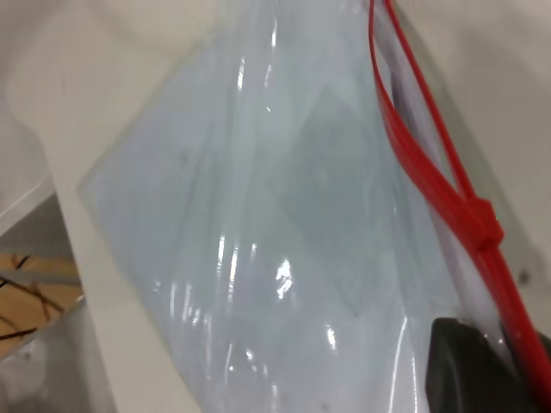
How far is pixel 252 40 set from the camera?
0.330 metres

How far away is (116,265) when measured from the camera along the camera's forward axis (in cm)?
35.0

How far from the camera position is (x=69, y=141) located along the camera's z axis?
1.289 feet

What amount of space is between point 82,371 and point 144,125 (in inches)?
19.32

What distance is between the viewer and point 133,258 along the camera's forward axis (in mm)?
344

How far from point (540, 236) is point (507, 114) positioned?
5.7 centimetres

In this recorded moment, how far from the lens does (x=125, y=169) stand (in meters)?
0.361

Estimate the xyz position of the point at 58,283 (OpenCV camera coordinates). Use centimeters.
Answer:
(-47.0, 16.1, 117.2)

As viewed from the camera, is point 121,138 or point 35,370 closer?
point 121,138

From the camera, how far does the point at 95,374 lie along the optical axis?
71.0cm

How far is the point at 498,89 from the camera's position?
24.5 centimetres

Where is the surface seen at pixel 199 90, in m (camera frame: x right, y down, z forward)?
(-0.047, -0.079, 0.343)

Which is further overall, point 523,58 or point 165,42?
point 165,42

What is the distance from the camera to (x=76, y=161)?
1.266ft

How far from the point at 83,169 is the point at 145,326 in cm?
12.8

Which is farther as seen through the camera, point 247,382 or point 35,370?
point 35,370

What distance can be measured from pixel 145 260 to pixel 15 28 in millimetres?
256
